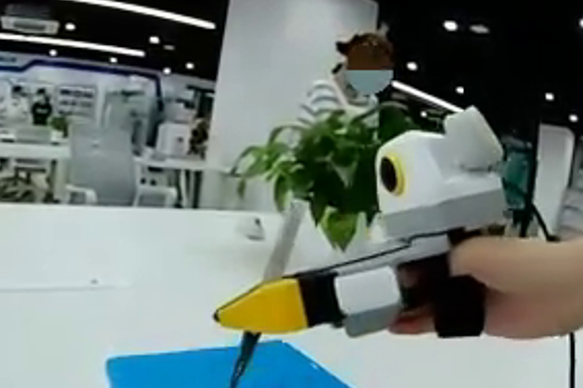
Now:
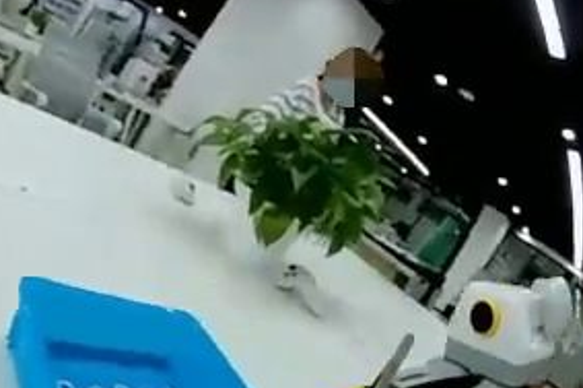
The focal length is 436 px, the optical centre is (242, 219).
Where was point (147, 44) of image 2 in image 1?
[170, 106]
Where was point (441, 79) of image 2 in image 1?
[451, 25]
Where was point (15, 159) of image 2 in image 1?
[77, 258]
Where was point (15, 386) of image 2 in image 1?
out of view
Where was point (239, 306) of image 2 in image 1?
hidden
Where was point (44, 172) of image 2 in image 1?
[108, 260]
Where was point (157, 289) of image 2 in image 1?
hidden
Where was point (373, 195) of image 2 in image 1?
hidden
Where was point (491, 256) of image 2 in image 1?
[570, 172]
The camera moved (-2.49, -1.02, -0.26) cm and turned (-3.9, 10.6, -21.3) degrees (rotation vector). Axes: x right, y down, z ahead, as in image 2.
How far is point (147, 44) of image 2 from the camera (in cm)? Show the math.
In image 1: (170, 106)
Lens distortion: too large to triangulate
Depth ≈ 458.1 cm
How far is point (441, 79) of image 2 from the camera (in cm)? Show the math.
In image 1: (451, 25)
Lens distortion: too large to triangulate
Depth ≈ 378.0 cm
